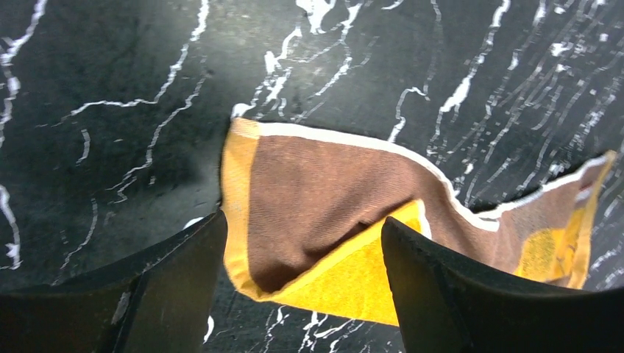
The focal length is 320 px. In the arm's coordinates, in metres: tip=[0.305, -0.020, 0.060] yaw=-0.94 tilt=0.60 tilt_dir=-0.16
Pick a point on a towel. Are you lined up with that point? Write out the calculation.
Towel: pixel (317, 183)
Where the gripper would land if it went straight down: (271, 182)
Offset right in the picture ≈ 0.028 m
Offset up in the picture ≈ -0.006 m
Picture right, in the arm's axes = (cos(yaw), sin(yaw)) = (cos(-0.94), sin(-0.94)) = (0.590, -0.808)
Picture up, in the arm's axes = (-sin(yaw), cos(yaw)) = (0.808, 0.590)
Move = offset right × picture right + offset up × picture up = 0.028 × (0.590, -0.808) + (-0.006) × (0.808, 0.590) = (0.012, -0.026) m
New position = tip + move = (0.305, -0.020) + (0.012, -0.026) = (0.317, -0.046) m
Length of the move = √(0.012² + (-0.026)²) = 0.029 m
Lined up (within 0.02 m)? 0.029 ≥ 0.02, so no
